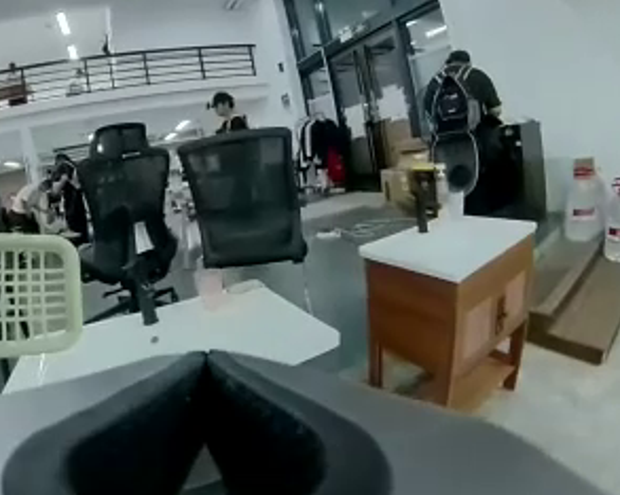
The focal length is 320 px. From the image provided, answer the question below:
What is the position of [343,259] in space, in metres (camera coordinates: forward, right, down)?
(2.623, 0.269, 0.093)

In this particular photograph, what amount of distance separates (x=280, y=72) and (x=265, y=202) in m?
5.827

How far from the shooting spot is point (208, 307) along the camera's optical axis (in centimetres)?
86.6

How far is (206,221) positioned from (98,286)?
1.706 metres

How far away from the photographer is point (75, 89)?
4.697m

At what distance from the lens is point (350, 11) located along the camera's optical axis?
4706 millimetres

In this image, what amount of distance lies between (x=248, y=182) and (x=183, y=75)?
20.129ft

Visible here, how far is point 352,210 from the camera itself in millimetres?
4281

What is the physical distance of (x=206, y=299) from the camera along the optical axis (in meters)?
0.857

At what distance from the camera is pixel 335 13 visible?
16.285ft

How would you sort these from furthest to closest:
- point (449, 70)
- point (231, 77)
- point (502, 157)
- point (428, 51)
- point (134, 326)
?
1. point (231, 77)
2. point (428, 51)
3. point (502, 157)
4. point (449, 70)
5. point (134, 326)

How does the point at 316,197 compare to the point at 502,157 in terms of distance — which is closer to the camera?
the point at 502,157

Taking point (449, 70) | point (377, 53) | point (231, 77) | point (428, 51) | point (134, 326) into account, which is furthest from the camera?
point (231, 77)

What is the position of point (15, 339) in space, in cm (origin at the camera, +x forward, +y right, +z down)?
(15.9, -19.6, 7.5)

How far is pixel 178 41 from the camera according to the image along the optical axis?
18.423ft

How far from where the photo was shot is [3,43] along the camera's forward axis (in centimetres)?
351.6

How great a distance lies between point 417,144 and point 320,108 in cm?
259.7

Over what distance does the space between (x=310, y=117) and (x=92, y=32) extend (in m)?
5.052

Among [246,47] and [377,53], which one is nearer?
[377,53]

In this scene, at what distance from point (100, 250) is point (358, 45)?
5.219 meters

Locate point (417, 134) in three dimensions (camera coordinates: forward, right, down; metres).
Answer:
(4.533, 1.610, -1.566)

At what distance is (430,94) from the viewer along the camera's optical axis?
243.3 centimetres

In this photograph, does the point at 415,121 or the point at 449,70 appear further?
the point at 415,121
